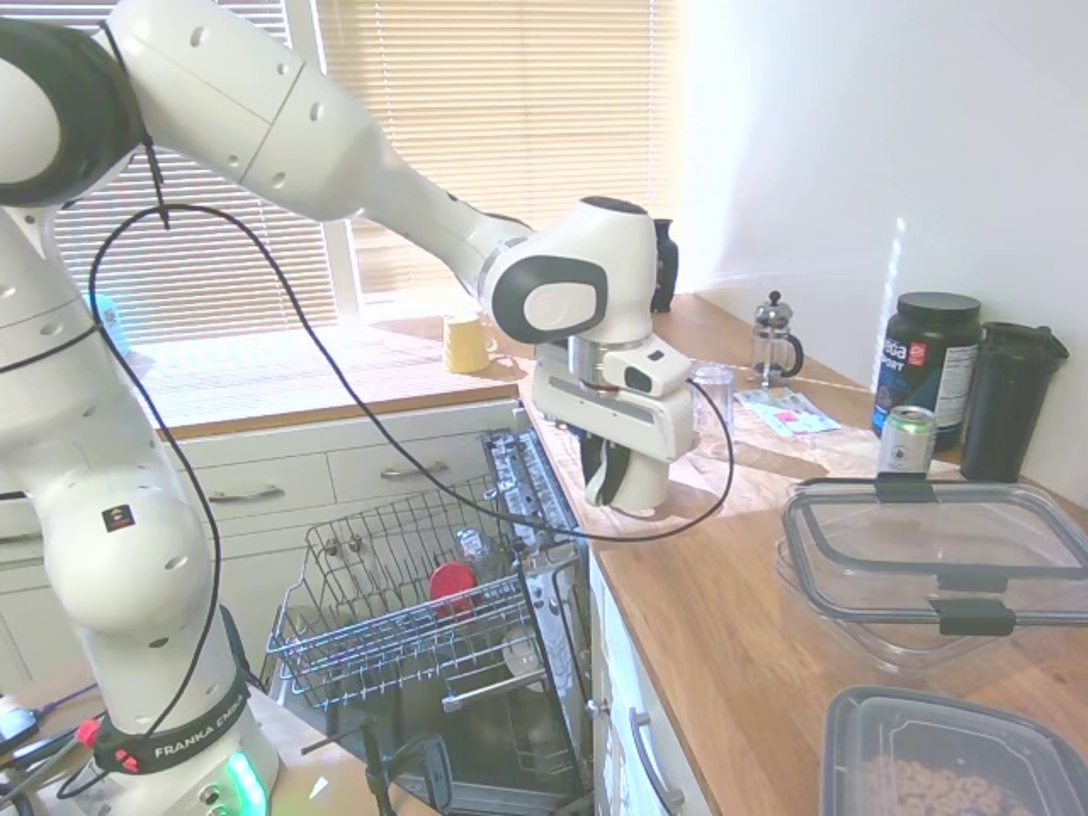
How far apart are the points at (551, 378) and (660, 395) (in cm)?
15.6
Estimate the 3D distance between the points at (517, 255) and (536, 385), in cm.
21.3
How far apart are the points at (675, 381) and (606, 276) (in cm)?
12.6
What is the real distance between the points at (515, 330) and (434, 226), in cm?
14.2
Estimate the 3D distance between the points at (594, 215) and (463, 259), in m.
0.149
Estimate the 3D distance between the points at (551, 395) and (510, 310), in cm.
18.7
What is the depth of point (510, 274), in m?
0.591
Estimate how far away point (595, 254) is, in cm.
61.3
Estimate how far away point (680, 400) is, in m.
0.667
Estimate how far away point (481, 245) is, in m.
0.658
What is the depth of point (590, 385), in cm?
70.2
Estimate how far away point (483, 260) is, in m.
0.637
